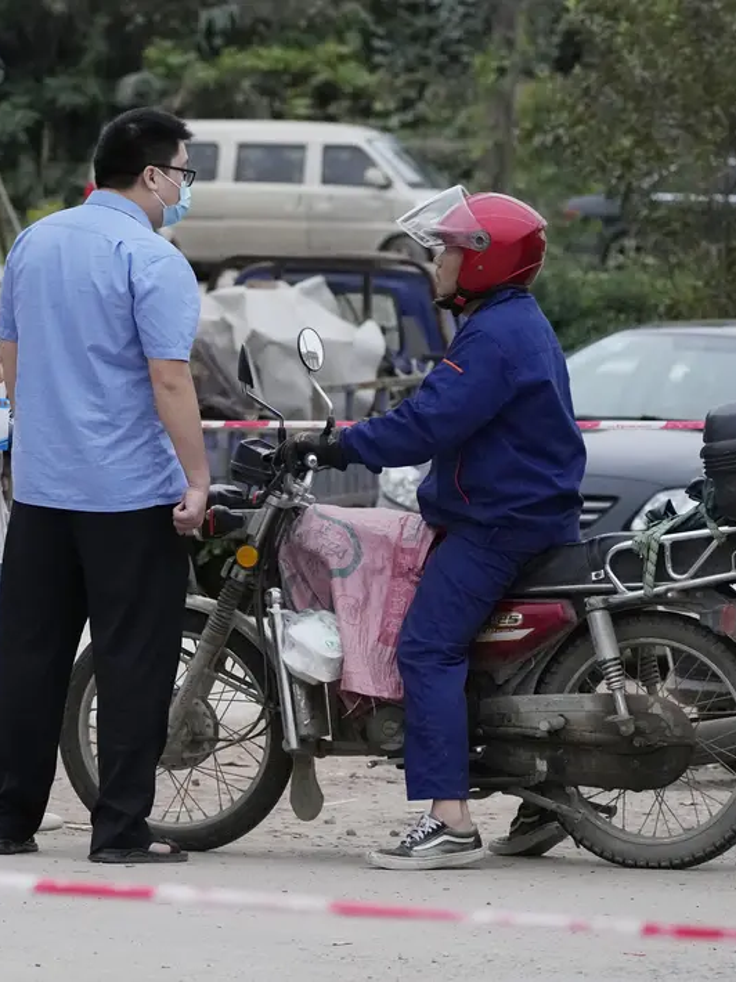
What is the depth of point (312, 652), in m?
13.812
